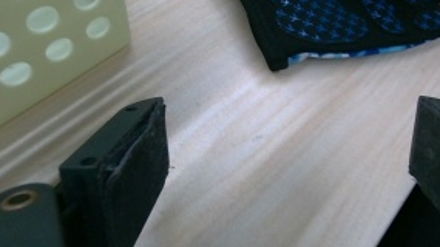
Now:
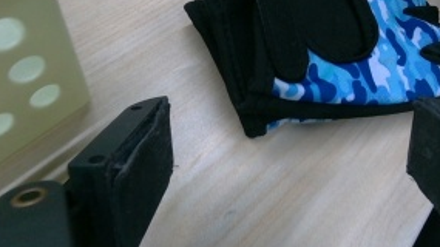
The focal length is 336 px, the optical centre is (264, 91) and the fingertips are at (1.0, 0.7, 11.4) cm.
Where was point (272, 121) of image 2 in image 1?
[293, 54]
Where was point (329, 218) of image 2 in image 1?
[346, 145]
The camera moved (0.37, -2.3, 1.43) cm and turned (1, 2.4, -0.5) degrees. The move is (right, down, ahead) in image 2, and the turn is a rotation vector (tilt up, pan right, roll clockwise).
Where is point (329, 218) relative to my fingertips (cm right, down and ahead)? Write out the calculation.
Match in image 1: (346, 145)
Lens distortion: small
With the camera's turn undone = (346, 145) rotated by (-1, -2.4, 0.5) degrees = (331, 151)
Shift in y = 151 - 218 = -67 px
Pixels from centre = 151 - 91 = 60 px
Depth = (focal length * move down - pixels from centre * move ahead) / shift = (336 * (-2.3) - 60 * 1.43) / (-67) = (-772.8 - 85.8) / (-67) = -858.6 / (-67) = 12.8 cm
Right of the camera = (x - centre x) * depth / focal length = (329 - 264) * 12.8 / 336 = 2.5 cm
Down from the camera = (y - centre y) * depth / focal length = (218 - 91) * 12.8 / 336 = 4.8 cm
Offset = (right, down, depth) - fingertips = (2.5, 4.8, 12.8) - (1.0, 0.7, 11.4) = (1.5, 4.1, 1.4) cm
Would closing now pinch that exact spot? no
